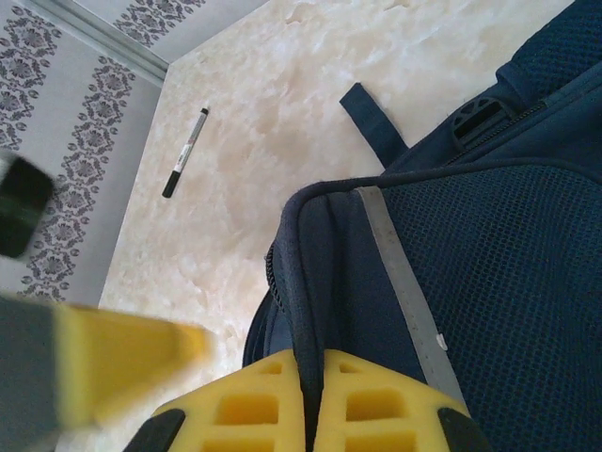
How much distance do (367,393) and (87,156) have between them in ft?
2.434

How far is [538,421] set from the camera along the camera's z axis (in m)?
0.106

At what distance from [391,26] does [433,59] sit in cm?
6.8

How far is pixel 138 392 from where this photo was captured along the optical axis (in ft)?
0.355

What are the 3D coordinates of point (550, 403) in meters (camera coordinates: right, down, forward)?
(0.074, 0.051, 0.108)

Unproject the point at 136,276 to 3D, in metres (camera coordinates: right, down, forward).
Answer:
(-0.246, 0.069, 0.552)

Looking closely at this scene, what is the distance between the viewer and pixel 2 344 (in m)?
0.098

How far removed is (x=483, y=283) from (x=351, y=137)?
0.769 feet

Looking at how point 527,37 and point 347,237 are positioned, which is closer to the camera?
point 347,237

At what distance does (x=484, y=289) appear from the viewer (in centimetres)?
12.1

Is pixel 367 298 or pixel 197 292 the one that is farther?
pixel 197 292

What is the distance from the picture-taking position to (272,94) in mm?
440

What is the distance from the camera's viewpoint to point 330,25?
40.0cm

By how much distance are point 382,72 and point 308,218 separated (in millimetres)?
275

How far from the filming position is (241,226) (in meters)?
0.410

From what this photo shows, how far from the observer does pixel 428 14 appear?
0.312 meters

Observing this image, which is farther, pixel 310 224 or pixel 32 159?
pixel 32 159

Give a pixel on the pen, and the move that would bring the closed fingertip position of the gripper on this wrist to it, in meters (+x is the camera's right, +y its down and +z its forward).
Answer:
(185, 153), offset (-0.171, -0.149, 0.451)

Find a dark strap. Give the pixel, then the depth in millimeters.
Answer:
[372, 118], 319 millimeters
